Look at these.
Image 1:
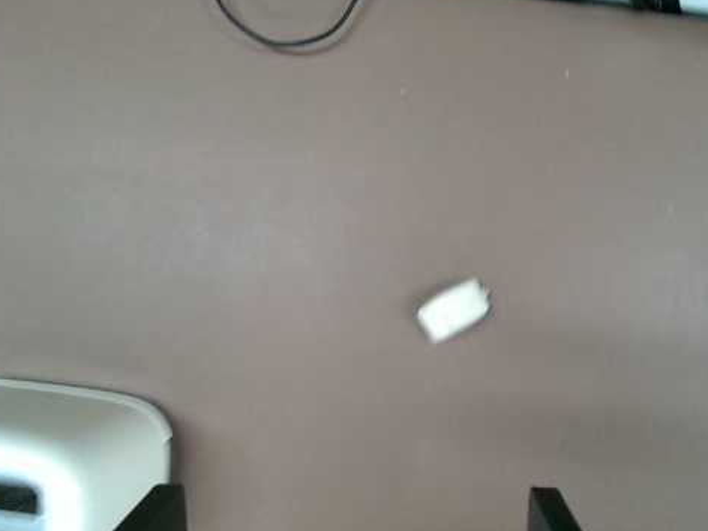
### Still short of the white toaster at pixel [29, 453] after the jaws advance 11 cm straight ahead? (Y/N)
Y

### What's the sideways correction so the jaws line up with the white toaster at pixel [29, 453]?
left: 25.3 cm

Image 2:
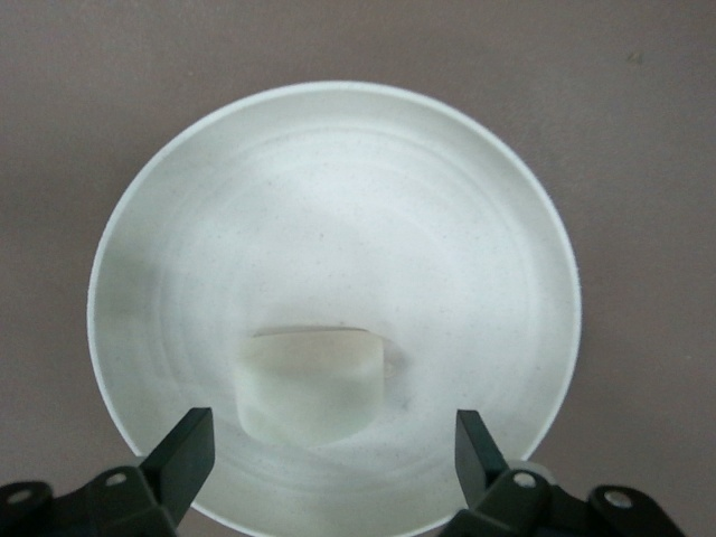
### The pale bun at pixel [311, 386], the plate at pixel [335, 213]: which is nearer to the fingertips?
the pale bun

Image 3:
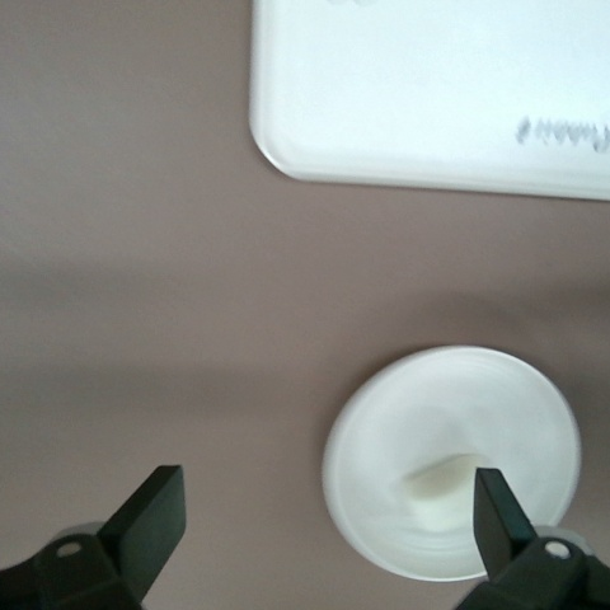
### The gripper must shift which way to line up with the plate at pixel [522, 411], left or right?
right

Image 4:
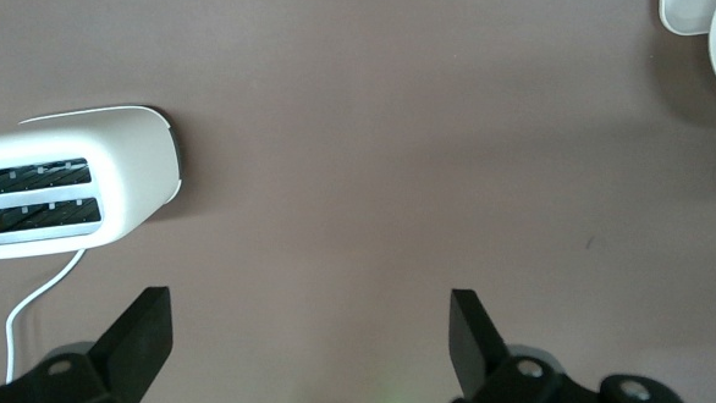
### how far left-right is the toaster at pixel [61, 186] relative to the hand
left: 28.1 cm

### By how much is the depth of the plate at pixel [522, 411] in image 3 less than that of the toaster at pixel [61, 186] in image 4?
9.5 cm

